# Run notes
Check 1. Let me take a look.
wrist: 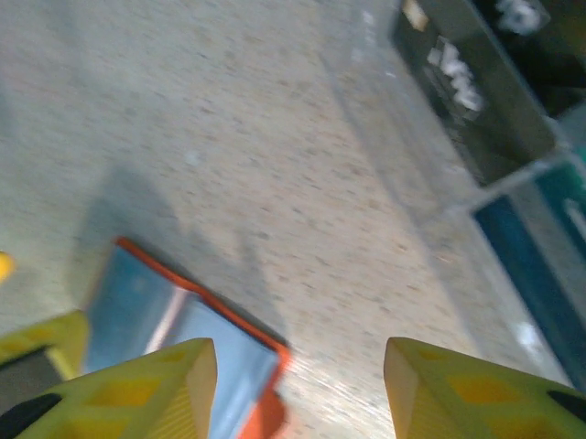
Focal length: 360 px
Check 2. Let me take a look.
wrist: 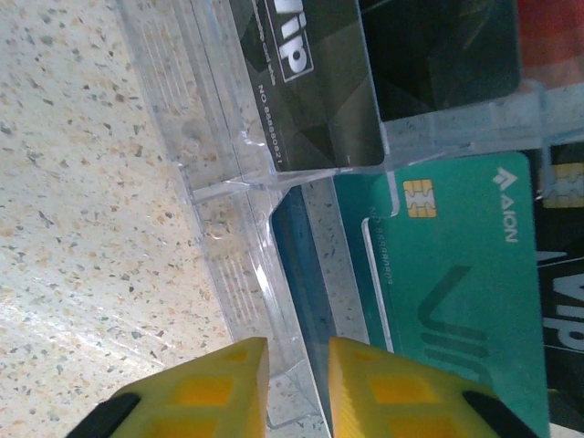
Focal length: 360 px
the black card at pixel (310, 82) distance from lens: 10 centimetres
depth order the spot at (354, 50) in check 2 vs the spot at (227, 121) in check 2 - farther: the spot at (227, 121) in check 2
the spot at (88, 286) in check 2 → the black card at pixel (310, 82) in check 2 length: 12 centimetres
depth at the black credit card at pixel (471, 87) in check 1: 13 centimetres
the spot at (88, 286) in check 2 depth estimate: 15 centimetres
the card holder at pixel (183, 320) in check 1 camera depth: 22 centimetres
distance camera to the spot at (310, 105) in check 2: 10 centimetres
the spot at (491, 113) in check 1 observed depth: 13 centimetres
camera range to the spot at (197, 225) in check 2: 15 centimetres
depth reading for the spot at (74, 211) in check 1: 27 centimetres
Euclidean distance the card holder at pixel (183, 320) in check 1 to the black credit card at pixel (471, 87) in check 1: 20 centimetres
